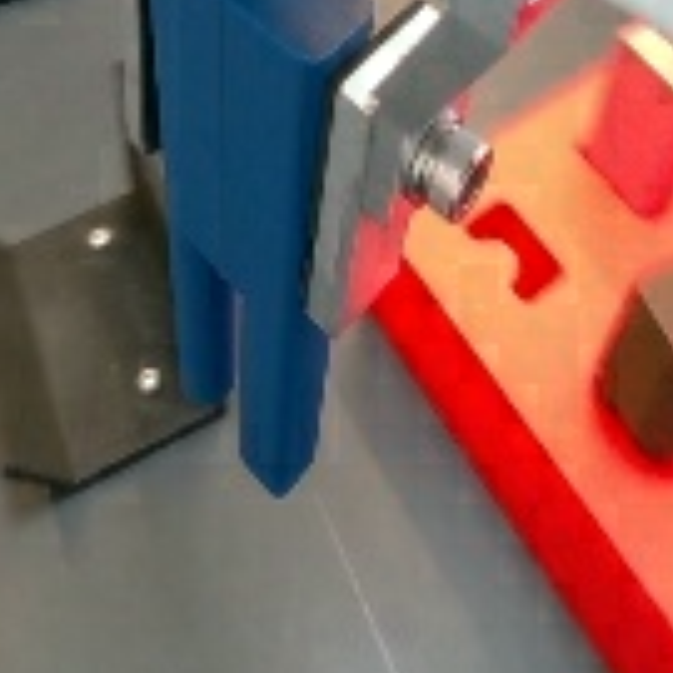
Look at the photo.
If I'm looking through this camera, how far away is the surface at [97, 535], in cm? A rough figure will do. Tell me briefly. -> Somewhere near 34 cm.
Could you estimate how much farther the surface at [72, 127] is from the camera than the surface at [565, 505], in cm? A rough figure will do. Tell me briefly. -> 13 cm behind.
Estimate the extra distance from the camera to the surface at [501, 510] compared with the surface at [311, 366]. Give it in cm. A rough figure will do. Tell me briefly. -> 21 cm.
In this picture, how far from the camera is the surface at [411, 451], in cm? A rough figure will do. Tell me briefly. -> Approximately 38 cm.
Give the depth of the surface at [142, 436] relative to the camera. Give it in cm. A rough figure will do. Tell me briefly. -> About 36 cm from the camera.
